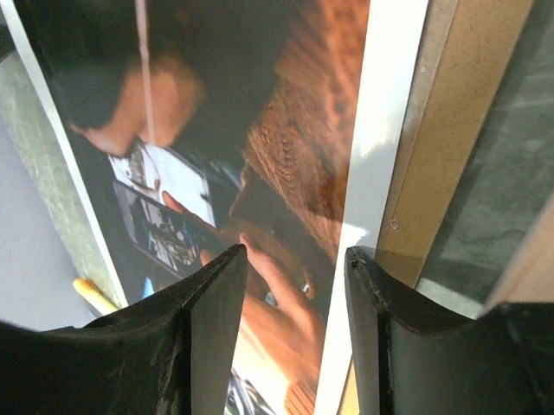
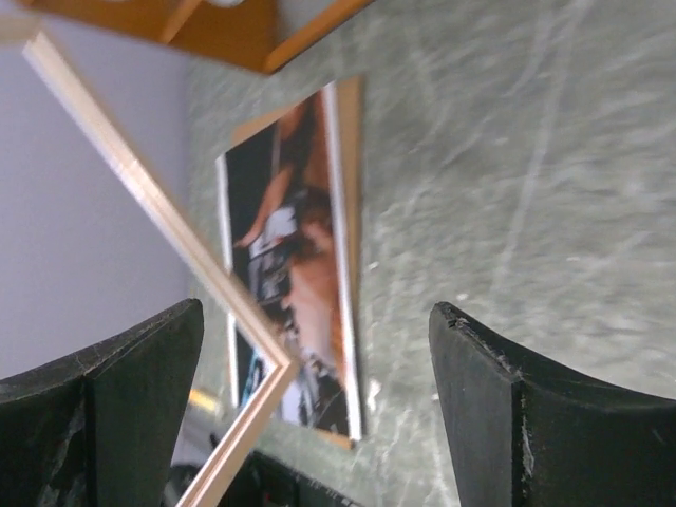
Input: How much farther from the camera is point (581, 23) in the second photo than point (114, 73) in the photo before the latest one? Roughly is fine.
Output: 4 inches
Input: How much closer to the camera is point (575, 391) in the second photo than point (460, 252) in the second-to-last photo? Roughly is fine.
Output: 2 inches
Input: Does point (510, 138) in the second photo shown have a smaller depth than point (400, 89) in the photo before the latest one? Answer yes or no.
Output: no
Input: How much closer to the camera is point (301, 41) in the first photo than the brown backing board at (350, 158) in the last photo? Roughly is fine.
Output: 15 inches
